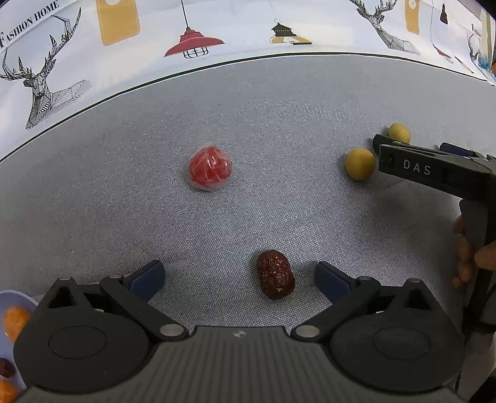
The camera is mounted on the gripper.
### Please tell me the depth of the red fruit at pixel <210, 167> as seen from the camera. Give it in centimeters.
~14.9 cm

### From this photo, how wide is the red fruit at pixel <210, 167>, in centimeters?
~2.9 cm

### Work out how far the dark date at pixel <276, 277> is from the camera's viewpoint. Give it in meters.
~0.129 m

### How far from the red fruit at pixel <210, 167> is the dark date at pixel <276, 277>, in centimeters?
~8.1 cm

